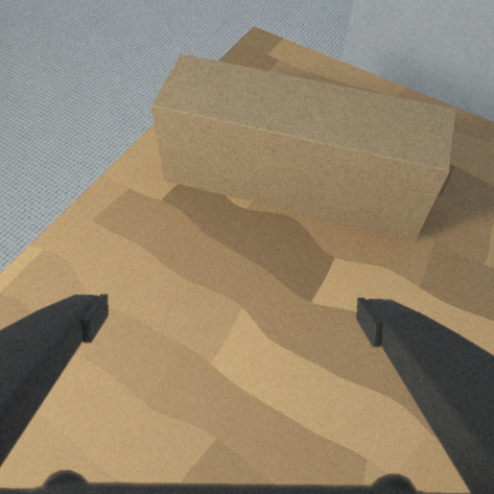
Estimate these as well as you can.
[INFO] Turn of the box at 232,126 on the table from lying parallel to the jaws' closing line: 17 deg
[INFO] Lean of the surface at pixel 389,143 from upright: 90 deg
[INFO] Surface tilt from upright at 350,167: 0 deg
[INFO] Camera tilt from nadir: 33 deg
